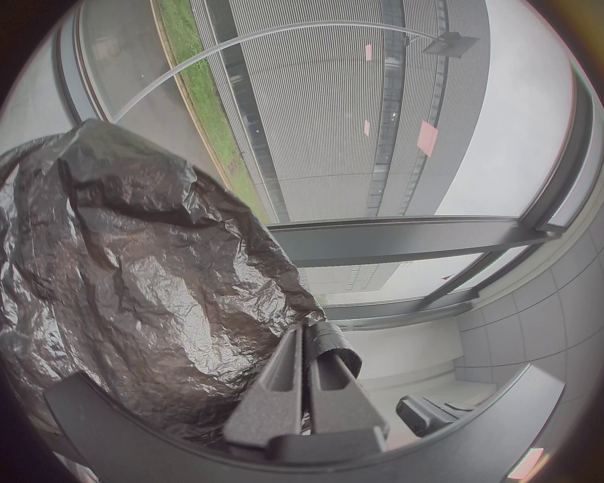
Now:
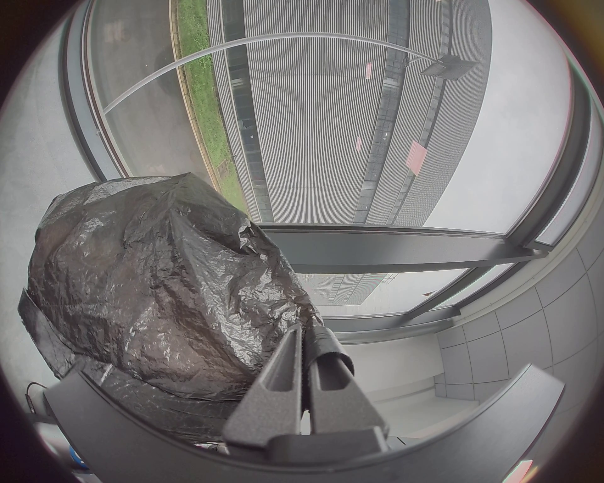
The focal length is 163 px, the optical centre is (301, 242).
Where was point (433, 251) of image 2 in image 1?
[449, 238]
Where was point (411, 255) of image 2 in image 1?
[427, 243]
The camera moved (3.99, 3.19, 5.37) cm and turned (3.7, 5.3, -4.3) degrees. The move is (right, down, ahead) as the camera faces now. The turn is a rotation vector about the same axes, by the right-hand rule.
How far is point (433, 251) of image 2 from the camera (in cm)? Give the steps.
Same point in image 1: (449, 238)
Lens distortion: too large to triangulate
Estimated depth ≈ 61.7 cm
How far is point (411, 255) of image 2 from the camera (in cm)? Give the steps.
Same point in image 1: (427, 243)
Lens distortion: too large to triangulate
Estimated depth ≈ 59.9 cm
